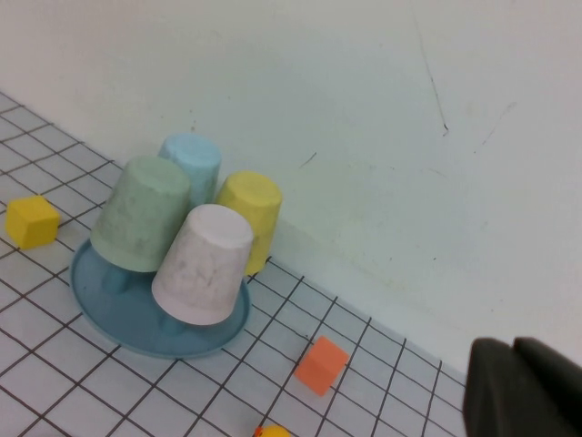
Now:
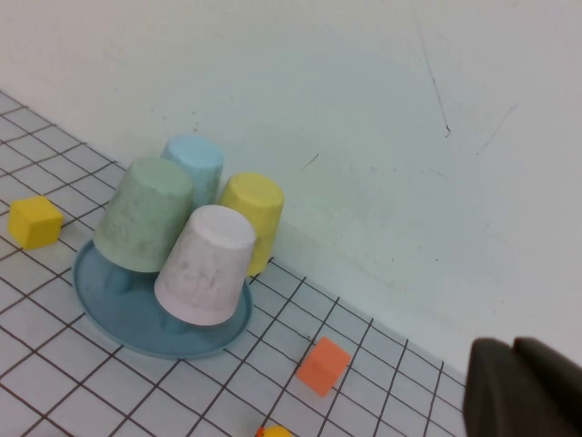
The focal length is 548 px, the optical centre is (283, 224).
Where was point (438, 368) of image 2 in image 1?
[437, 367]
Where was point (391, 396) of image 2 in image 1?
[389, 395]
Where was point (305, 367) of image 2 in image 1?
[303, 366]
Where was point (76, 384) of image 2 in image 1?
[74, 384]
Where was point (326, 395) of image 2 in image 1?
[324, 394]
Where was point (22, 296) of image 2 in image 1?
[19, 296]
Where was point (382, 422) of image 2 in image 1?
[380, 421]
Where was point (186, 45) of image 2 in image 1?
[184, 44]
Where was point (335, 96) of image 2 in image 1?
[332, 95]
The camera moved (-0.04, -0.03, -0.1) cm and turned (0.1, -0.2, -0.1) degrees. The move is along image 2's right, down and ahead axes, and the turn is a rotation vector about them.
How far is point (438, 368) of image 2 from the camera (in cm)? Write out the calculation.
Same point in image 1: (437, 367)
Lens distortion: small
With the camera's turn undone = (437, 367) rotated by (-0.1, 0.2, 0.1) degrees = (439, 368)
Disparity in x = 439 - 438 = 1 px, too small to triangulate
Depth ~ 57.0 cm
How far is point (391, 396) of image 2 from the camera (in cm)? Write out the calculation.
Same point in image 1: (389, 395)
Lens distortion: small
With the camera's turn undone = (389, 395) rotated by (-0.1, 0.2, 0.1) degrees = (391, 396)
Disparity in x = 391 - 391 = 0 px, too small to triangulate
Depth ~ 51.4 cm
